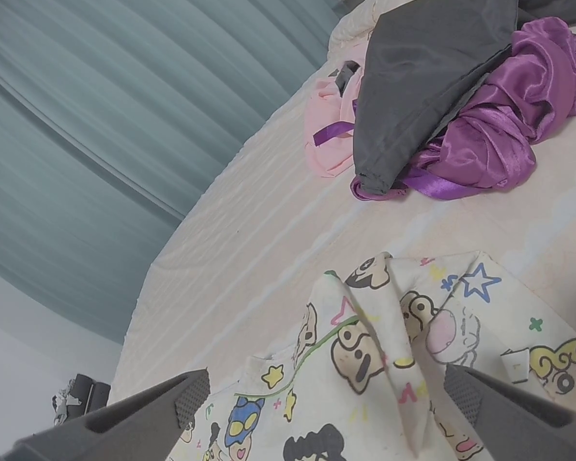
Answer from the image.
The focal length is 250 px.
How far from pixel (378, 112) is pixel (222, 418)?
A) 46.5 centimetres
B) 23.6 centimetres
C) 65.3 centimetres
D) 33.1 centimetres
D
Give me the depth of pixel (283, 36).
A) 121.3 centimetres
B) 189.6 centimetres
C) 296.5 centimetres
A
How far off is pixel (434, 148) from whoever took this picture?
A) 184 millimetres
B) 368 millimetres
A
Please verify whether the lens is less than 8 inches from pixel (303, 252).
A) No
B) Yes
A
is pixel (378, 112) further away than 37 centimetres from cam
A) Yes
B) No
B
